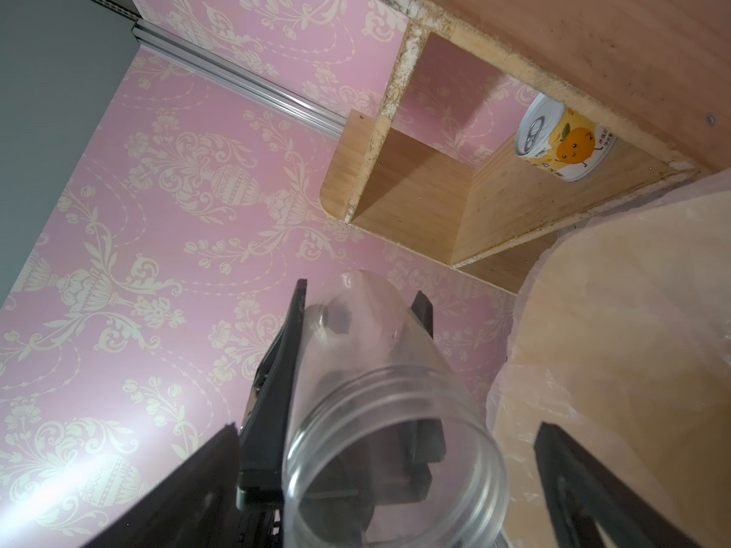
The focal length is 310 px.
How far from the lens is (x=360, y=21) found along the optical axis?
0.460 m

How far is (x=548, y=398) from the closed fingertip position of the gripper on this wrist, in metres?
0.182

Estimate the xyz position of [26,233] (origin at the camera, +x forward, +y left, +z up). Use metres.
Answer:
(0.605, 0.618, 0.069)

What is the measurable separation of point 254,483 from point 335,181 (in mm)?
460

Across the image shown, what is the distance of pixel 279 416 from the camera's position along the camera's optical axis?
0.485 feet

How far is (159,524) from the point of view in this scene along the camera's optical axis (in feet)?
0.227

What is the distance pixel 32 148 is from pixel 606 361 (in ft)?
3.107

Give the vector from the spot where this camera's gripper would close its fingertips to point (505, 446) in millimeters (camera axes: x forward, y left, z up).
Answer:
(128, -97, -70)

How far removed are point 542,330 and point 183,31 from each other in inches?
31.48

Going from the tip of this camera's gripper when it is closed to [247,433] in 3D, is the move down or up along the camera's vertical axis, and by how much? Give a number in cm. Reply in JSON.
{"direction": "down", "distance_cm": 2.0}

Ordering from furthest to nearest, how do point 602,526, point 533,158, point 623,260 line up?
point 533,158 → point 623,260 → point 602,526

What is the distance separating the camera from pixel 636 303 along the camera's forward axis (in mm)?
230

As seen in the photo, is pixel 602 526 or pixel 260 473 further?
pixel 260 473

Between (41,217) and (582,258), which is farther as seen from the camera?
(41,217)

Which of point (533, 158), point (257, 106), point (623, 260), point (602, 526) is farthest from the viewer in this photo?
point (257, 106)

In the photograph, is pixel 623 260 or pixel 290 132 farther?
pixel 290 132

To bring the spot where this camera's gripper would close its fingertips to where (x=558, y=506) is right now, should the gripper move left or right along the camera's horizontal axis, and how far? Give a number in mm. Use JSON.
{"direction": "right", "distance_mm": 45}

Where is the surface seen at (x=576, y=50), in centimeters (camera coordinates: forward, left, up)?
(18.5, -13.5, 13.3)

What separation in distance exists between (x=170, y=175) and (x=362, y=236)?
40.8 cm

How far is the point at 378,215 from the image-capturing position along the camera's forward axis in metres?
0.551

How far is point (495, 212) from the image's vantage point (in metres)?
0.461

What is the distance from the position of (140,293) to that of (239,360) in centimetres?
22.1

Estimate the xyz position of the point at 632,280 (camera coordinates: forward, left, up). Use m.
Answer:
(0.216, -0.199, -0.005)

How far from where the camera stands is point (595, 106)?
0.606 ft

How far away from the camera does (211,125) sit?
0.672 metres

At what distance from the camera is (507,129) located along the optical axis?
1.774 ft

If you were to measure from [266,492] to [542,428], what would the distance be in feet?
0.429
